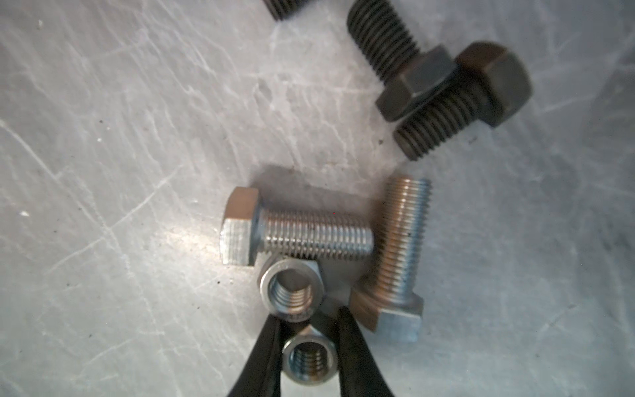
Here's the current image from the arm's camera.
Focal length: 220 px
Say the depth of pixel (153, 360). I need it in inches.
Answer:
4.1 in.
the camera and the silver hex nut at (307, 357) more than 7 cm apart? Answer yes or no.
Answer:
Yes.
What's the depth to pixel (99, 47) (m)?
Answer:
0.080 m.
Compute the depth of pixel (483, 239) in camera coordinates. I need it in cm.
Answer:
8.9 cm.
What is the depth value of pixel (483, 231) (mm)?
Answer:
88 mm.
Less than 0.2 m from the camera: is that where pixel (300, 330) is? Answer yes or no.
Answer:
Yes.
